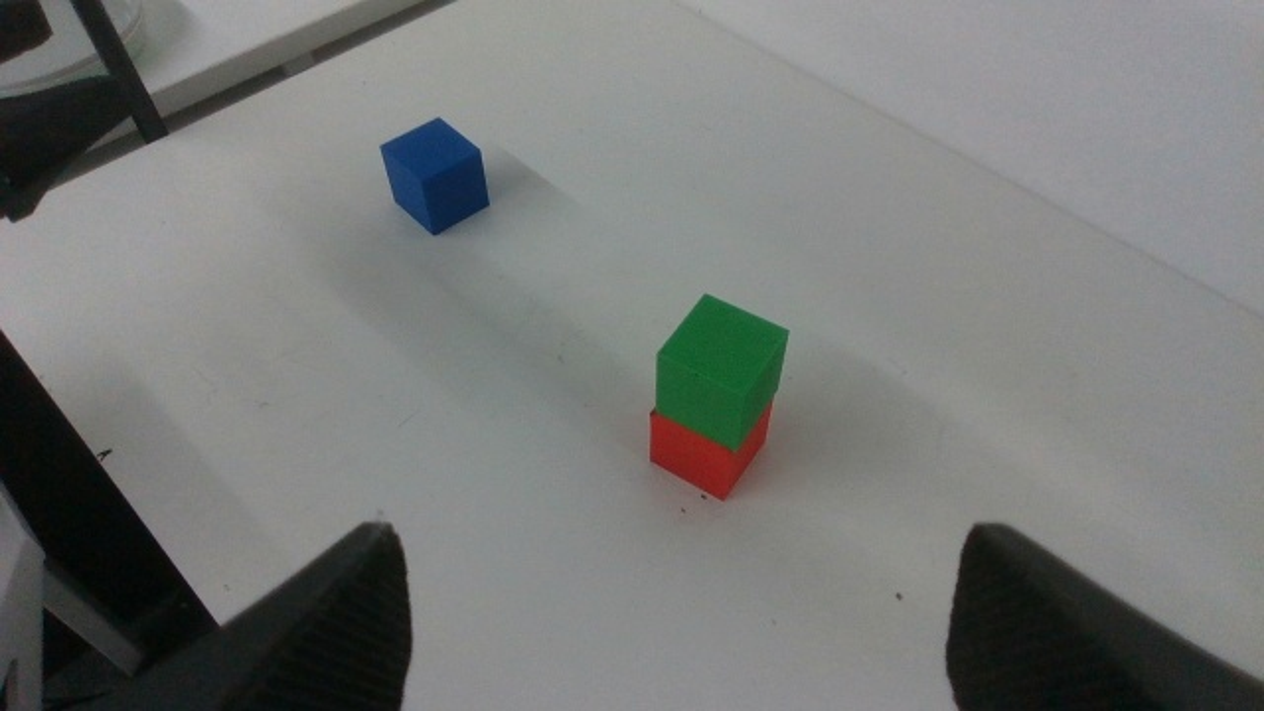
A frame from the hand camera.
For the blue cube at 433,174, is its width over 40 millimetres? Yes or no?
Yes
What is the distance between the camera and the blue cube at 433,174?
~602 millimetres
